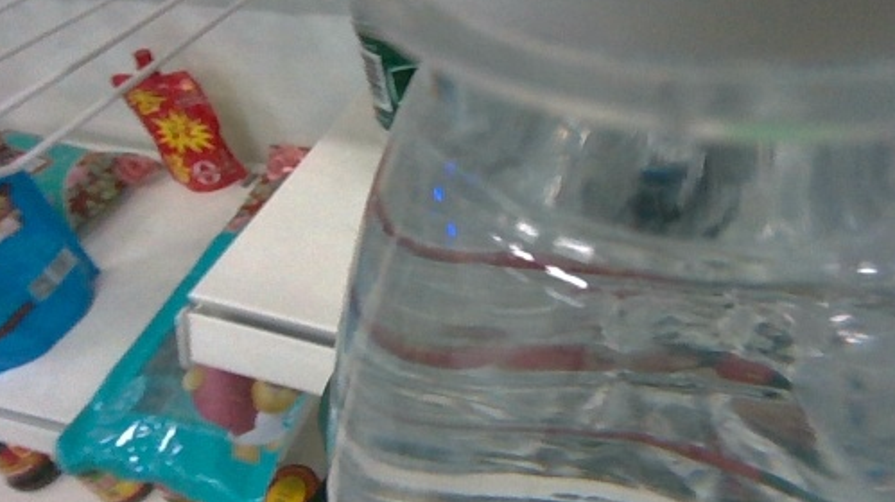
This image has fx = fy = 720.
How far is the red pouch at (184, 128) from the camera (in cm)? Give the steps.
Real size ≈ 14.6 cm
Opposite edges: (151, 74), (220, 187)
Size in the image = √((220 − 151)² + (187 − 74)²) = 132 px
Distance from the camera = focal length × real size ÷ size in the image = 720 × 14.6 ÷ 132 = 79.6 cm
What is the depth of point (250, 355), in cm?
36.1
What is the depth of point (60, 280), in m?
0.665
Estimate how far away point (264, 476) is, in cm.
51.5
